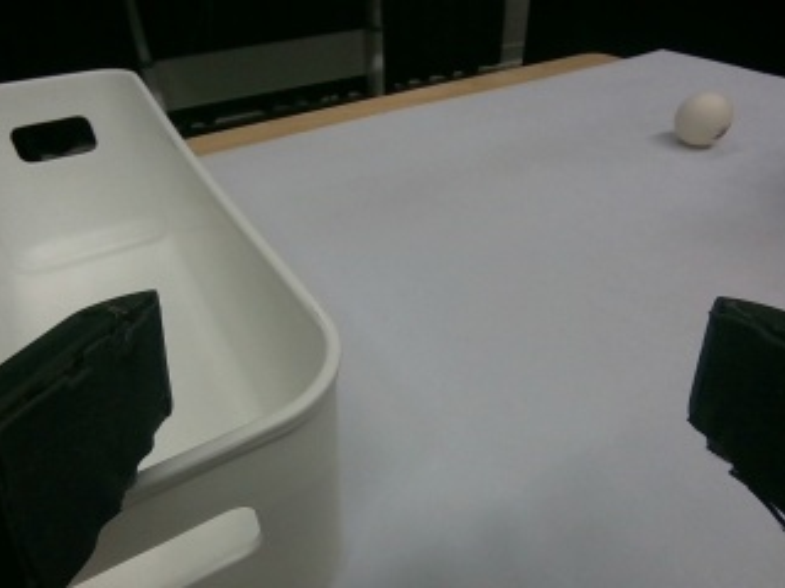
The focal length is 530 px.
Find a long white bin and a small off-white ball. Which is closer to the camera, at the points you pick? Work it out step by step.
Long white bin: at (18, 238), depth ≈ 29.5 cm
Small off-white ball: at (702, 121), depth ≈ 40.3 cm
Depths: 29.5 < 40.3
Closer: long white bin
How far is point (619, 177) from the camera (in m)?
0.383
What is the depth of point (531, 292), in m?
0.281
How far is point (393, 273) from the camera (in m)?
0.297
